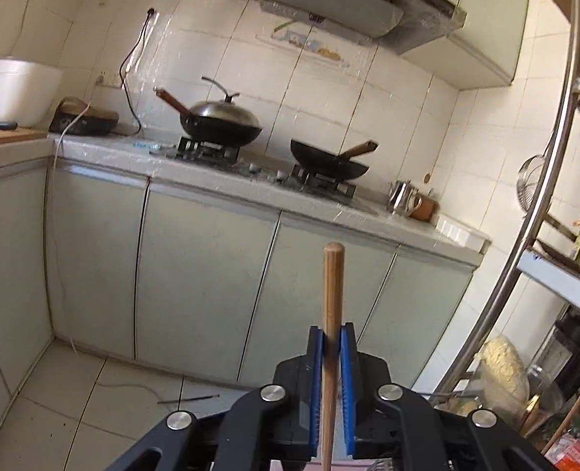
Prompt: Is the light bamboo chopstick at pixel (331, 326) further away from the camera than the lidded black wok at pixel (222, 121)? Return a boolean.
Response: false

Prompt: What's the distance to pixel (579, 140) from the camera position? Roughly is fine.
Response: Around 24 in.

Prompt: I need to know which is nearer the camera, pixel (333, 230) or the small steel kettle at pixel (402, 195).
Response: Pixel (333, 230), it seems.

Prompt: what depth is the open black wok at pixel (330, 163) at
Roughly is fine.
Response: About 40 in.

